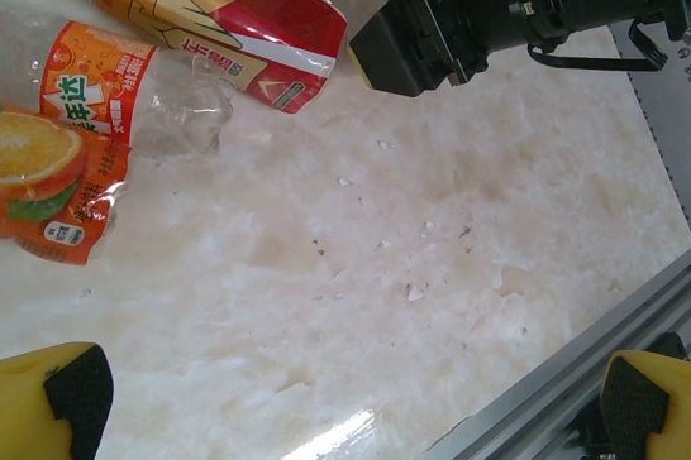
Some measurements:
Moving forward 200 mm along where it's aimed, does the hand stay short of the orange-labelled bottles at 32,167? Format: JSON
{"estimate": false}

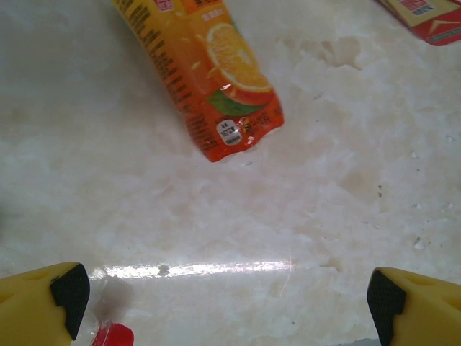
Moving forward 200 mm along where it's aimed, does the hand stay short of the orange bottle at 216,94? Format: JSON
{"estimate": false}

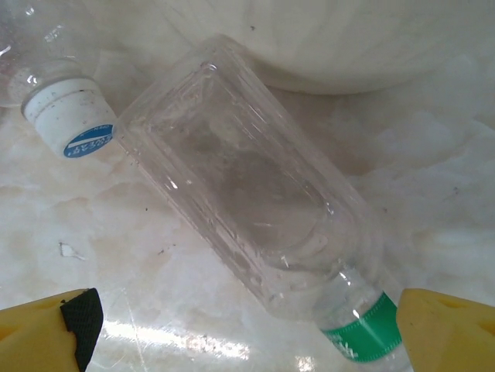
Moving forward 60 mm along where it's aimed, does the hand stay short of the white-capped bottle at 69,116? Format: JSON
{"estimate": false}

